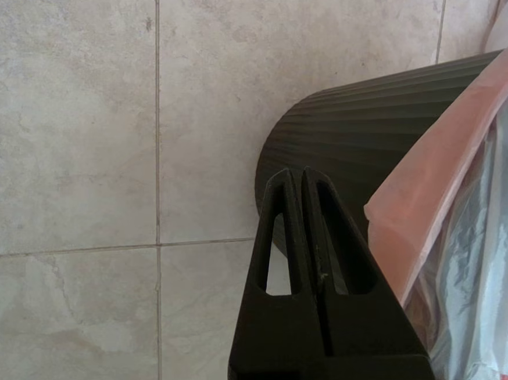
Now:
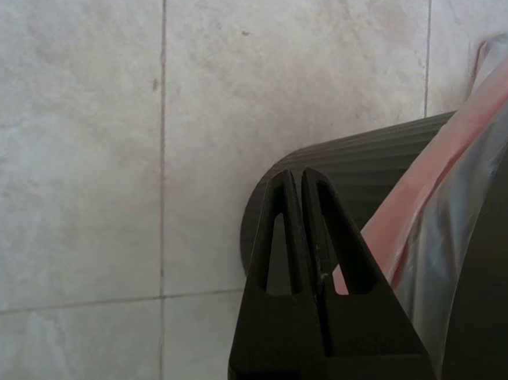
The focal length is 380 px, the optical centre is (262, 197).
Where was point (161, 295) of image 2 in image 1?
[157, 243]
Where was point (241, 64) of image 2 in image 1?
[241, 3]
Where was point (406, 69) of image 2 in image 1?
[420, 13]
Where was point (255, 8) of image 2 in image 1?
out of view
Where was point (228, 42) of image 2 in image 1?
out of view
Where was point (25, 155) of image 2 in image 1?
[14, 98]
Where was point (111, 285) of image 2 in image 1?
[107, 232]
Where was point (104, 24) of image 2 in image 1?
out of view
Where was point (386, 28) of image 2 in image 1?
out of view
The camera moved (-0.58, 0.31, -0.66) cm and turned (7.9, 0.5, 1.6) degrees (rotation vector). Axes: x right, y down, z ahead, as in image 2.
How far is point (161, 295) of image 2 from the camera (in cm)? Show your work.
Same point in image 1: (157, 243)
Lens distortion: small
With the camera's turn undone = (157, 243) rotated by (-7.9, -0.5, -1.6) degrees = (153, 301)
Parallax in x = 153 - 161 = -8 px, too small to triangulate
Estimated depth ≈ 35.8 cm
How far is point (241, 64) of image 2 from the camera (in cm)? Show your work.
Same point in image 1: (241, 3)
Lens distortion: small
With the camera's turn undone = (241, 3) rotated by (-7.9, -0.5, -1.6) degrees = (235, 66)
Parallax in x = 235 - 241 = -6 px, too small to triangulate
Estimated depth ≈ 37.3 cm
